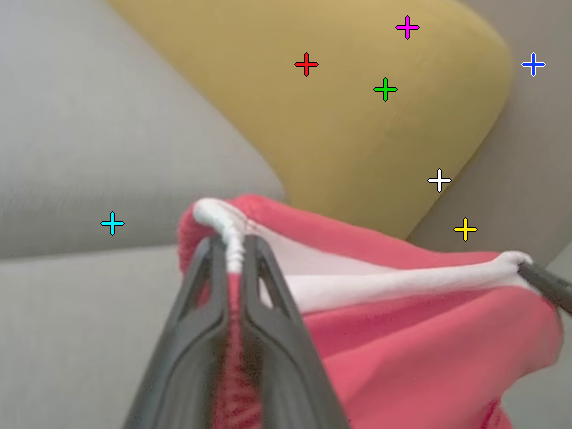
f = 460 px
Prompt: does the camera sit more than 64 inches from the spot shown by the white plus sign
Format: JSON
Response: {"estimate": false}

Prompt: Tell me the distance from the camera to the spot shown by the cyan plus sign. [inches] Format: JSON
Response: {"estimate_in": 19.1}

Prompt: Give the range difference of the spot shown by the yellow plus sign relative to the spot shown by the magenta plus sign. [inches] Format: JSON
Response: {"estimate_in": 9.5}

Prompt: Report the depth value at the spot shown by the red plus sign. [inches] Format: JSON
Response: {"estimate_in": 30.0}

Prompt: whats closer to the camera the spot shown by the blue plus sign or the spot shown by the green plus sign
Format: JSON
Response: {"estimate": "spot shown by the green plus sign"}

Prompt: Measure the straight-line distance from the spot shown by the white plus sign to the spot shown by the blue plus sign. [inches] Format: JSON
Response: {"estimate_in": 10.0}

